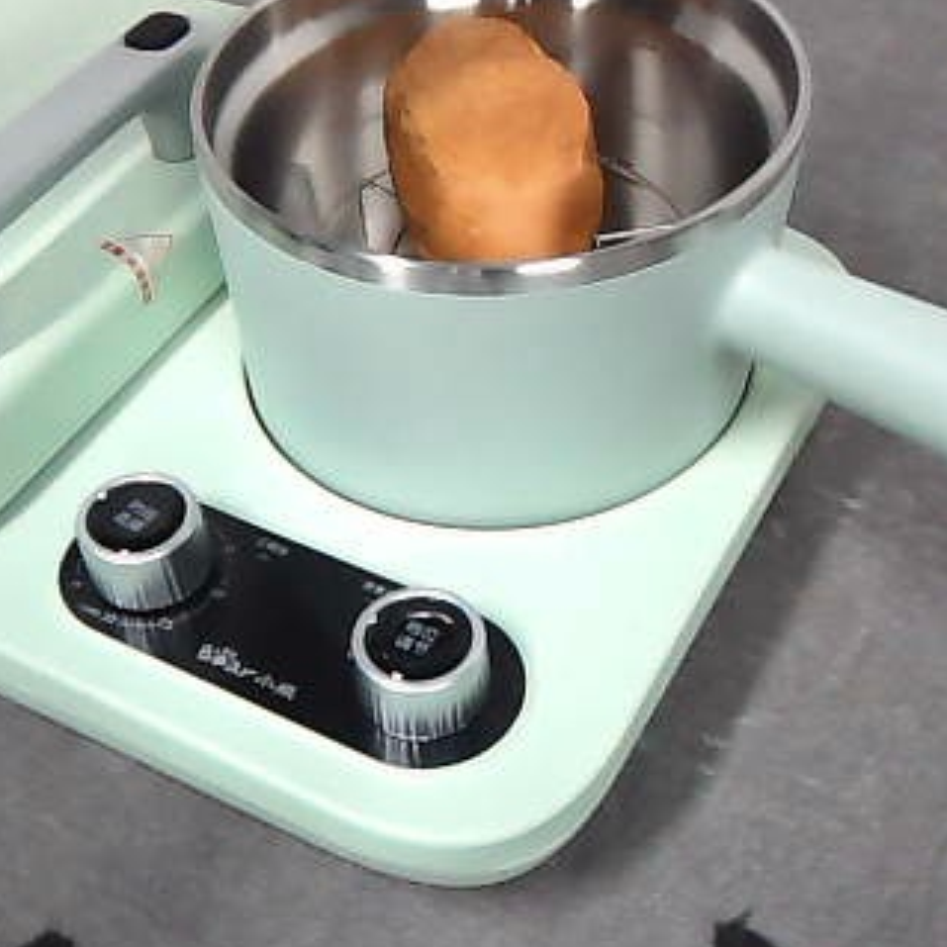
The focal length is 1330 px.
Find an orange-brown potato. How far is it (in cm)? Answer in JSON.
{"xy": [497, 138], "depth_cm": 33.8}
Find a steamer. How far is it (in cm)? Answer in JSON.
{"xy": [497, 390], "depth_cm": 32.8}
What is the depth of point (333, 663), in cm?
34.3
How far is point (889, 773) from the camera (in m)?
0.38
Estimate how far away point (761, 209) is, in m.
0.32
